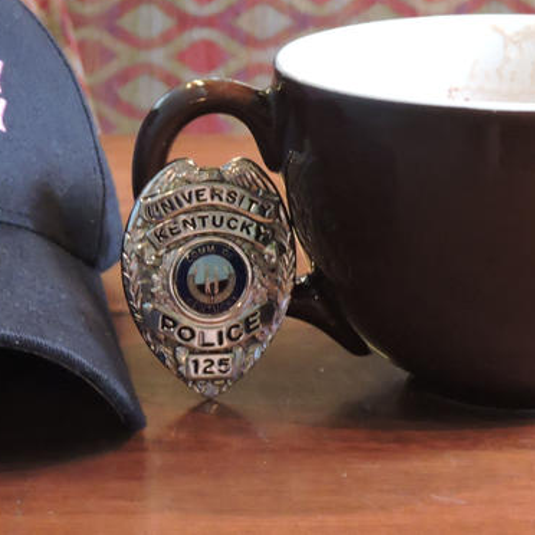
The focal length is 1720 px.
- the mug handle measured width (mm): 47
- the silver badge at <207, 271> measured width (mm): 52
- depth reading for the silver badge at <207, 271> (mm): 511
